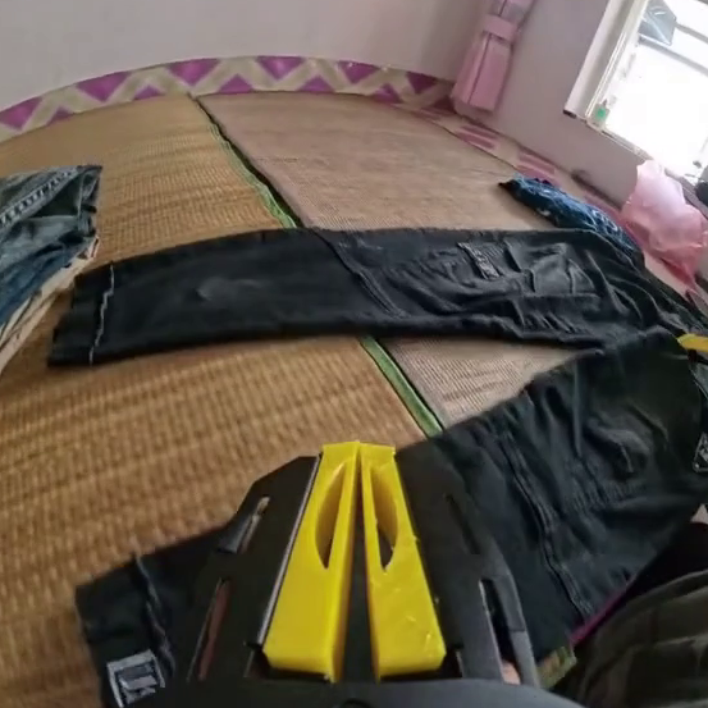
Camera distance of the spot at pixel (538, 598) in cm? Just the number.
23

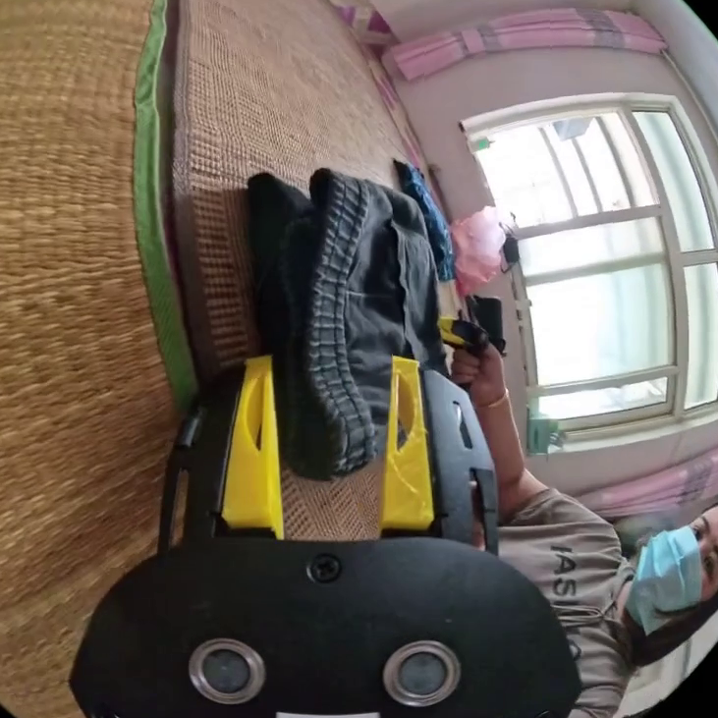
Camera distance of the spot at pixel (149, 278) in cm? Just the number.
13

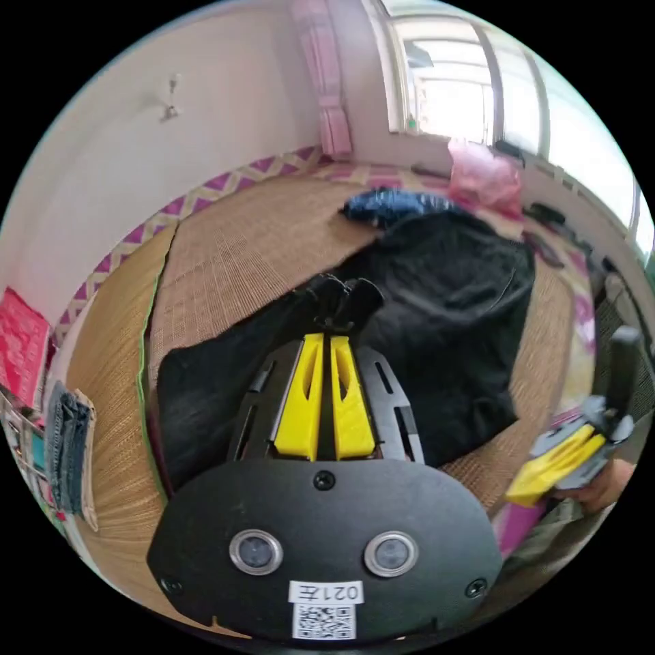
Camera distance of the spot at pixel (494, 268) in cm? Just the number.
32

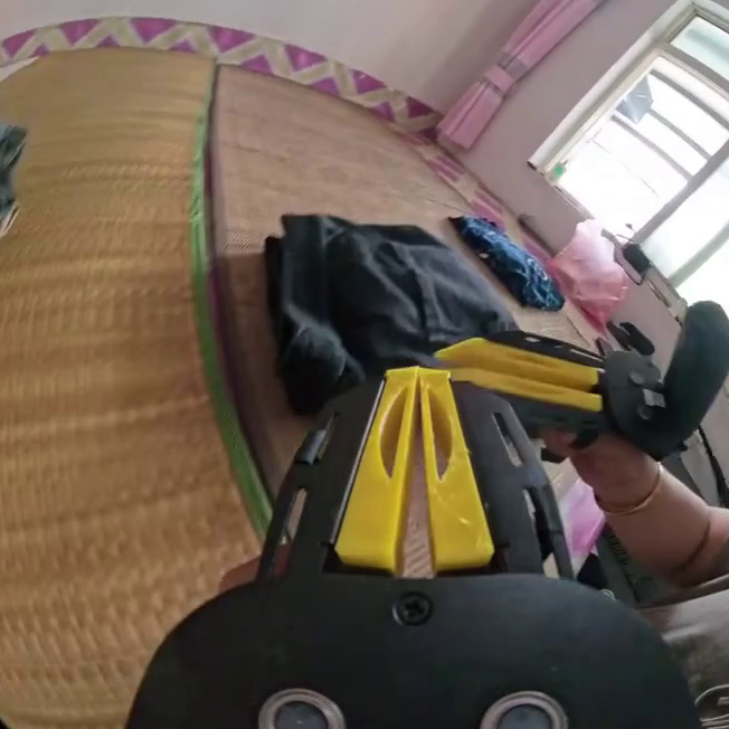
Camera distance of the spot at pixel (262, 117) in cm? Just the number.
79

